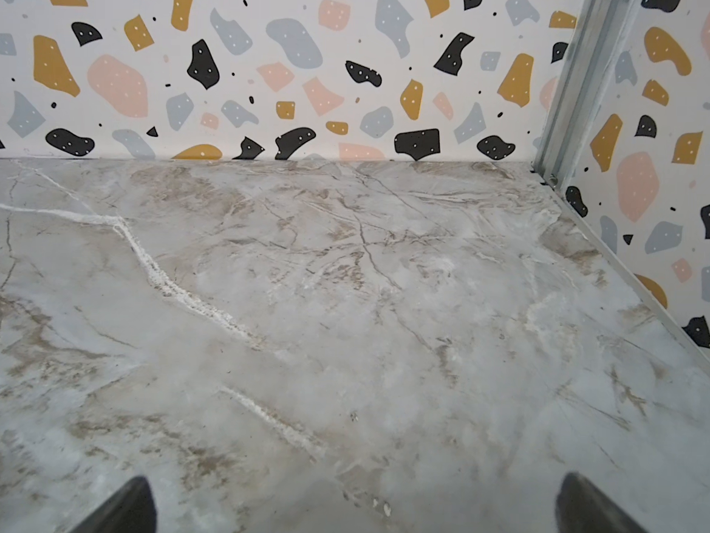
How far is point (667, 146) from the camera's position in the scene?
36.7cm

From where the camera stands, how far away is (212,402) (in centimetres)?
22.5

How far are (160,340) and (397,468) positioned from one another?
6.25 inches

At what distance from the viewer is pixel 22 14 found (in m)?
0.396

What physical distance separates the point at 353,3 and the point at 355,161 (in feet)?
0.482

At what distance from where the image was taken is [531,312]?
290 millimetres

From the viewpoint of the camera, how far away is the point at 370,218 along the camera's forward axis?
37.1 centimetres

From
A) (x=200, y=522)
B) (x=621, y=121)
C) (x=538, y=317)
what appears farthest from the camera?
(x=621, y=121)

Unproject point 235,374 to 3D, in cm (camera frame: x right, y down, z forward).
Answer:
(-6.9, 5.8, 23.9)

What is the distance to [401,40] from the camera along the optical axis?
43.4 centimetres

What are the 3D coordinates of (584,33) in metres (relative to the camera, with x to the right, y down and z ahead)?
(0.240, -0.228, 0.424)

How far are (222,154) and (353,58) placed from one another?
183 mm

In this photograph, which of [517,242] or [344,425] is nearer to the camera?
[344,425]

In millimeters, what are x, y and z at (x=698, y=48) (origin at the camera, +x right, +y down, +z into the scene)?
(289, -172, 341)

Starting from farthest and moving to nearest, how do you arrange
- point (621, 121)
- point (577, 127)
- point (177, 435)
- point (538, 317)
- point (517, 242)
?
point (577, 127), point (621, 121), point (517, 242), point (538, 317), point (177, 435)

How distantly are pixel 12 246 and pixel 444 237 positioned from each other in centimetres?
34.3

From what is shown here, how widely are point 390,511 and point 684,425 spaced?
174mm

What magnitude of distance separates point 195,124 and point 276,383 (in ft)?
1.123

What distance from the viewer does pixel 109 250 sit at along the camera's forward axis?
0.319m

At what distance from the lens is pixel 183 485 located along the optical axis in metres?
0.192

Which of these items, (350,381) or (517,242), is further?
(517,242)

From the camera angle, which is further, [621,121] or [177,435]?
[621,121]

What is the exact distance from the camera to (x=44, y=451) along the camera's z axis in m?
0.201
